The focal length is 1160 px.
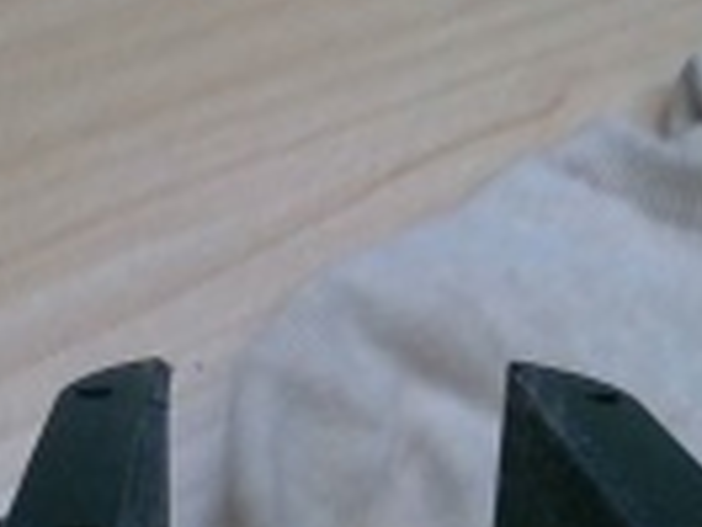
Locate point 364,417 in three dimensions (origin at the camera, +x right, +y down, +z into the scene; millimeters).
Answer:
(2, 23, 171)

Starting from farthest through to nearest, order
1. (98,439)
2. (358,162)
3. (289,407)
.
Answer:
(358,162)
(289,407)
(98,439)

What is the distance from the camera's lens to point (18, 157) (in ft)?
0.64

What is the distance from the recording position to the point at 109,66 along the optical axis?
8.36 inches

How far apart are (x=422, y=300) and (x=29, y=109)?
0.08m

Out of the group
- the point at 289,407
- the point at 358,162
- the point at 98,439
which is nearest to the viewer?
the point at 98,439

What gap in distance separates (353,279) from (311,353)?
15 mm

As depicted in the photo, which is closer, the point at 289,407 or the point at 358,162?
the point at 289,407

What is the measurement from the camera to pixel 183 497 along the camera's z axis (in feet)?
0.52

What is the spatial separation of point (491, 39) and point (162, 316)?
9.3 centimetres

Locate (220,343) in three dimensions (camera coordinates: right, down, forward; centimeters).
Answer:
(-2.0, 1.2, 17.6)

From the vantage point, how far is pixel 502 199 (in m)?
0.20

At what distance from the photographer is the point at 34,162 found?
194 mm

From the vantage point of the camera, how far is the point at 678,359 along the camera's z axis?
0.19 meters

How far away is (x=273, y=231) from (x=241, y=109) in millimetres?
29

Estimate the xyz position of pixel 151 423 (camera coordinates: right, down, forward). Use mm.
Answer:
(-16, 13, 93)

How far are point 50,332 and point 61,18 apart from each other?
7.4 centimetres

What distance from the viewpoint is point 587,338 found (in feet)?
0.62

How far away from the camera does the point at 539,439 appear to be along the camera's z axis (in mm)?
93

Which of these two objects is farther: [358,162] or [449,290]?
[358,162]

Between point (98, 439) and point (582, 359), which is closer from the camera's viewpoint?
point (98, 439)

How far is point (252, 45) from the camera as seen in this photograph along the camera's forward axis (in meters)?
0.22

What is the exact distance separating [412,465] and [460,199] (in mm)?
55
